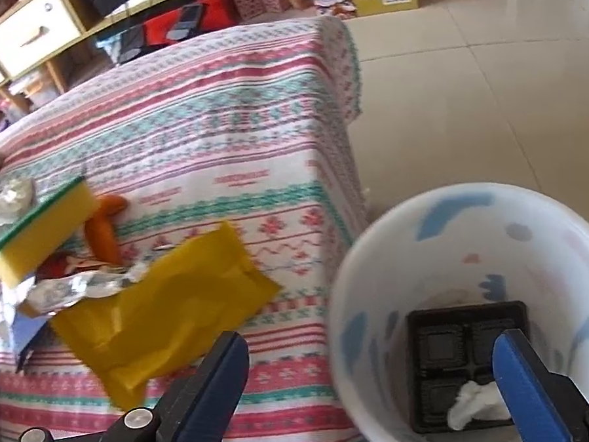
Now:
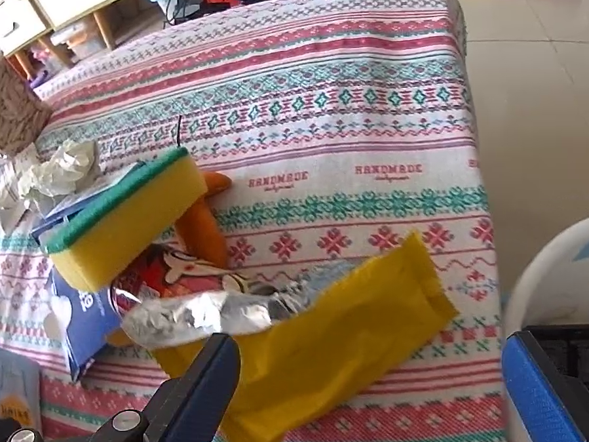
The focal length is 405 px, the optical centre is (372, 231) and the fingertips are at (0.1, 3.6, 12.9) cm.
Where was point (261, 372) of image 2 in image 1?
[116, 330]
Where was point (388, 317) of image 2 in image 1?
[210, 287]
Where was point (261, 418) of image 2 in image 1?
[127, 370]
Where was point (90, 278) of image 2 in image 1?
[15, 273]
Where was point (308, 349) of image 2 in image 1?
[146, 311]
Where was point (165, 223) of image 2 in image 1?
[68, 233]
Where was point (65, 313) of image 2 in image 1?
[11, 316]
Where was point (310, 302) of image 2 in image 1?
[144, 275]
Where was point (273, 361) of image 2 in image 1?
[123, 321]
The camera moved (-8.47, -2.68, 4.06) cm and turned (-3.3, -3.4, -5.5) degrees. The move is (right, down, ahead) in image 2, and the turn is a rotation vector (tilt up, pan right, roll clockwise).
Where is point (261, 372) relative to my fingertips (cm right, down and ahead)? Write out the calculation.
In image 1: (116, 330)
Lens distortion: too large to triangulate
Depth ~ 15.0 cm
Right of the camera ~ -4.4 cm
Down from the camera ~ 5.6 cm
Offset = (right, down, depth) - fingertips = (-4.4, 5.6, 15.0) - (0.1, 3.6, 12.9) = (-4.5, 2.0, 2.1) cm
Between the fingers? no
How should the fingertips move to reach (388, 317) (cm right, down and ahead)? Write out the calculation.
In image 1: (210, 287)
Lens distortion: too large to triangulate
Depth ~ 17.0 cm
Right of the camera = (x - centre x) * depth / focal length = (388 - 372) * 17.0 / 405 = 0.7 cm
Down from the camera = (y - centre y) * depth / focal length = (317 - 231) * 17.0 / 405 = 3.6 cm
Offset = (right, down, depth) - fingertips = (0.7, 3.6, 17.0) - (0.1, 3.6, 12.9) = (0.6, 0.0, 4.1) cm
Between the fingers? no
